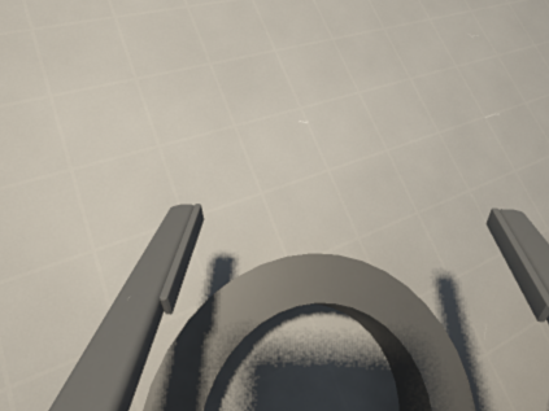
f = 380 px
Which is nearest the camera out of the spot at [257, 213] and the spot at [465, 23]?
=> The spot at [257, 213]
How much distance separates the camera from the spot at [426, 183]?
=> Around 18 cm
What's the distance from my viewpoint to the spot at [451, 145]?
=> Around 19 cm
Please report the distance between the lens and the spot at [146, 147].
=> Around 16 cm
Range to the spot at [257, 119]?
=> Around 17 cm
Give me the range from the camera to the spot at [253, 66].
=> Around 18 cm
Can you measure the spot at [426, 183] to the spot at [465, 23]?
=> Around 11 cm
